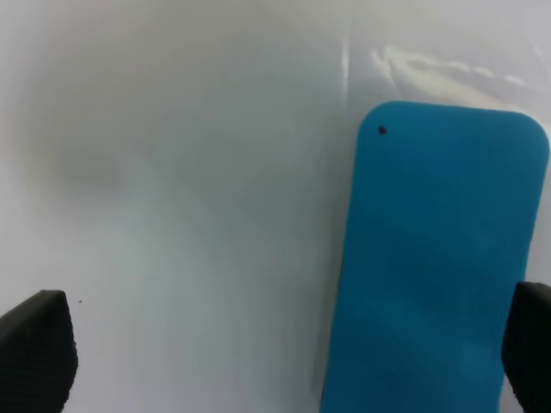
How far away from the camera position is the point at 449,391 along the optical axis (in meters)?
0.14

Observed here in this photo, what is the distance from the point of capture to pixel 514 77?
14.5 cm

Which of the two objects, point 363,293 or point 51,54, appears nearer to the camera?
point 363,293

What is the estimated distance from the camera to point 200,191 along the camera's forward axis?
6.58 inches

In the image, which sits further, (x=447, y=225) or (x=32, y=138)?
(x=32, y=138)

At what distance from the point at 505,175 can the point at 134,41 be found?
120 millimetres

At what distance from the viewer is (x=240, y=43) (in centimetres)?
16.3

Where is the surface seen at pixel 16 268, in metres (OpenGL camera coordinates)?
(-0.090, -0.021, -0.184)

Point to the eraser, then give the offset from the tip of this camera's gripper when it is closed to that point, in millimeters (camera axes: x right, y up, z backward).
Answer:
(440, 258), offset (40, 16, -18)

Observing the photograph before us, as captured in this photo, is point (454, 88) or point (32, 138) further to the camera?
point (32, 138)

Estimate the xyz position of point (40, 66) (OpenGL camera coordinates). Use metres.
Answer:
(-0.080, 0.048, -0.180)

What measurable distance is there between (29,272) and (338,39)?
0.13 metres

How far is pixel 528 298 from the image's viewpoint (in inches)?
4.37

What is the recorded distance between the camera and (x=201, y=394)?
0.17 meters

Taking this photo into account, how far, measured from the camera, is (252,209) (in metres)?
0.16

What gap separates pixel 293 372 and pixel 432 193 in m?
0.07

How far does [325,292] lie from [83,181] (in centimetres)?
8.9

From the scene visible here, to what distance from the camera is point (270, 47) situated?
0.527 ft
